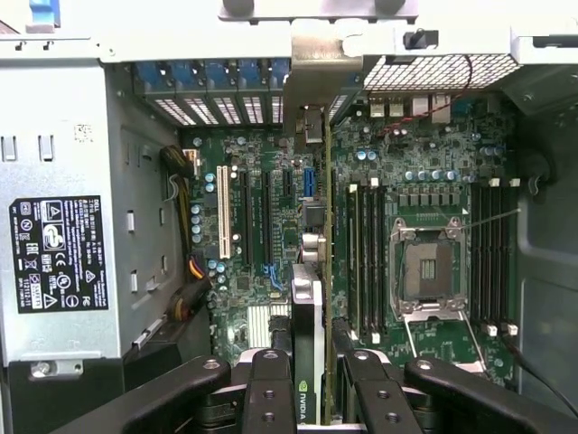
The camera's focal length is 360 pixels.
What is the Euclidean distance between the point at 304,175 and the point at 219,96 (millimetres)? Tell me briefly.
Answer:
~125 mm
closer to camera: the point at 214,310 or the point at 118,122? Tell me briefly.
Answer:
the point at 118,122
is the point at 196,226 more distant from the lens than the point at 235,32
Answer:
Yep
